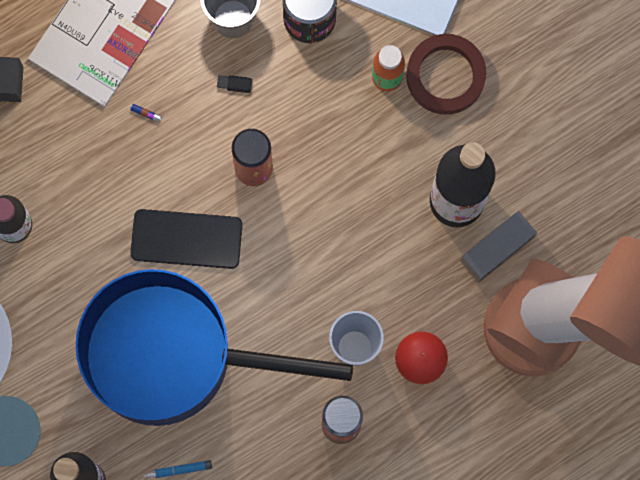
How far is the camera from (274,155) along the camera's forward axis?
3.04 metres

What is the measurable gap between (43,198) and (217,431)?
403mm

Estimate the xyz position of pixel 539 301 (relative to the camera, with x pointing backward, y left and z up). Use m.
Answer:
(-2.744, -0.275, -0.077)

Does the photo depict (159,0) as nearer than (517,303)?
No

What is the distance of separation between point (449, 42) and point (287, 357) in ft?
1.69

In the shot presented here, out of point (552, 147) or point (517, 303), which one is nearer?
point (517, 303)

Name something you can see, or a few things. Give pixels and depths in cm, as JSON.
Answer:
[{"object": "plug", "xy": [235, 83], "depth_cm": 304.5}, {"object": "marker", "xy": [180, 469], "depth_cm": 295.1}]

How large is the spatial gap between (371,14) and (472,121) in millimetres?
208

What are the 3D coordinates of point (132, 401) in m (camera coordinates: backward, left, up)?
(-2.975, 0.255, -0.219)

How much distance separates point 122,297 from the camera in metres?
3.00

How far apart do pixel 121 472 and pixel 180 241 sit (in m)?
0.33

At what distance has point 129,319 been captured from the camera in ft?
9.82

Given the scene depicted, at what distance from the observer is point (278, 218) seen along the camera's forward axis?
3025mm

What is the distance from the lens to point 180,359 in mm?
2986

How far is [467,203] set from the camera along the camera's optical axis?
2.85m

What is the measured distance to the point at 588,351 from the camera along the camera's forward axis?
9.825ft

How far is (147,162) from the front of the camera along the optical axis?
303.7 cm
